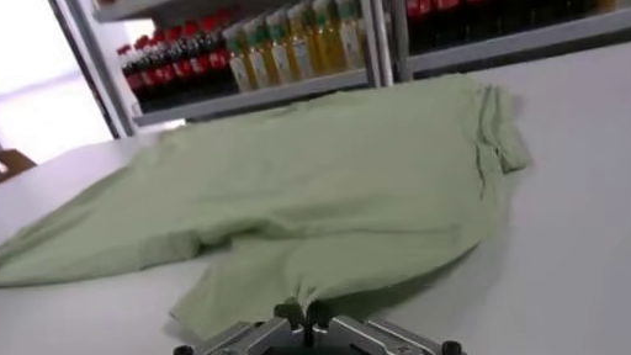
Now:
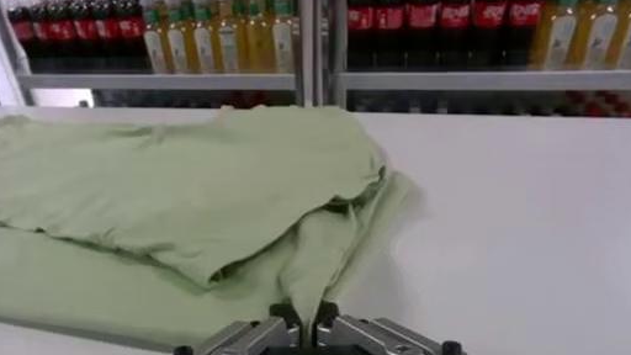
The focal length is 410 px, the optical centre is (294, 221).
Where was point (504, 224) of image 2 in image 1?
[569, 129]
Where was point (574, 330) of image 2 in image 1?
[628, 181]
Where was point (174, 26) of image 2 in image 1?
[253, 49]
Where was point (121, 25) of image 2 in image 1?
[210, 58]
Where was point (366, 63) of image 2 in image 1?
[427, 46]
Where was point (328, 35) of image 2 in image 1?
[390, 27]
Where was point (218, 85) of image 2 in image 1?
[297, 92]
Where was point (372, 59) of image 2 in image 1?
[435, 40]
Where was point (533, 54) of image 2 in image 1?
out of view
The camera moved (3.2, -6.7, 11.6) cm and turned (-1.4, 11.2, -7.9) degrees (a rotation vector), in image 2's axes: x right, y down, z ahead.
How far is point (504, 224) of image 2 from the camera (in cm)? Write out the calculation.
Same point in image 1: (569, 129)
Lens distortion: small
Corrected for the turn = (569, 129) rotated by (1.4, -11.2, 7.9) degrees = (475, 158)
Parallax in y = 158 - 224 = -66 px
Pixels from centre = 158 - 221 = -63 px
Depth = (focal length * move down - pixels from centre * move ahead) / parallax = (410 * (-6.7) - (-63) * 11.6) / (-66) = (-2747 - (-730.8)) / (-66) = -2016.2 / (-66) = 30.5 cm
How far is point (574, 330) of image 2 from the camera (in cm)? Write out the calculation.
Same point in image 1: (628, 181)
Lens distortion: small
Corrected for the turn = (628, 181) rotated by (1.4, -11.2, 7.9) degrees = (515, 212)
Parallax in y = 212 - 330 = -118 px
Pixels from centre = 212 - 221 = -9 px
Depth = (focal length * move down - pixels from centre * move ahead) / parallax = (410 * (-6.7) - (-9) * 11.6) / (-118) = (-2747 - (-104.4)) / (-118) = -2642.6 / (-118) = 22.4 cm
